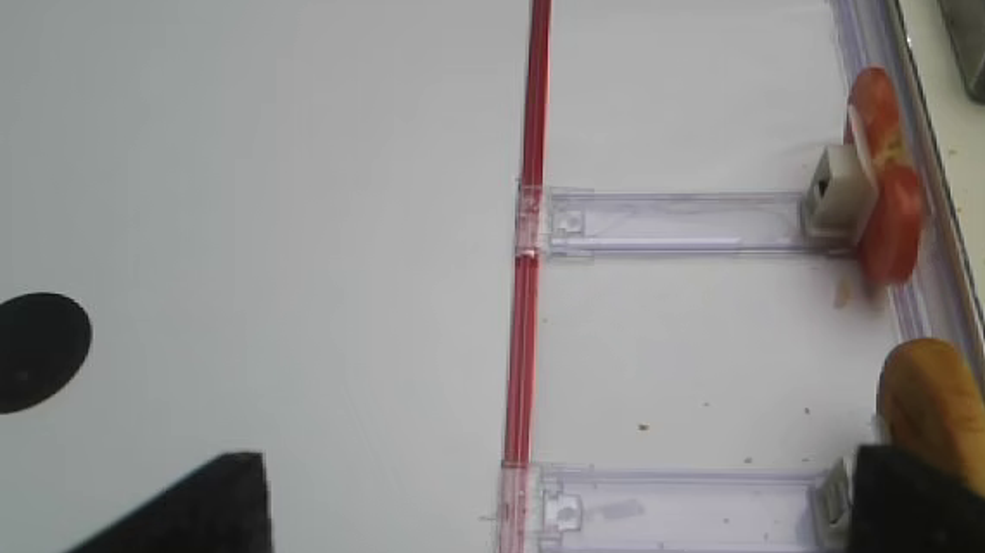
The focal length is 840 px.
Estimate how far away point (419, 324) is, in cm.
37.2
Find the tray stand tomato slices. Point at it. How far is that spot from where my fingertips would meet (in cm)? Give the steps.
Where the fingertips would meet: at (562, 508), depth ≈ 12.1 cm
Tray stand tomato slices: at (885, 197), depth ≈ 32.8 cm
Forward = object depth - fingertip depth = 32.8 - 12.1 = 20.7 cm
Right of the fingertips ≈ 12.6 cm
Down from the fingertips ≈ -7.2 cm
Total distance = sqrt(forward^2 + right^2 + down^2) = sqrt(20.7^2 + 12.6^2 + (-7.2)^2) = 25.3 cm
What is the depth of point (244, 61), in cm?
45.8
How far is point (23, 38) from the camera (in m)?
0.475
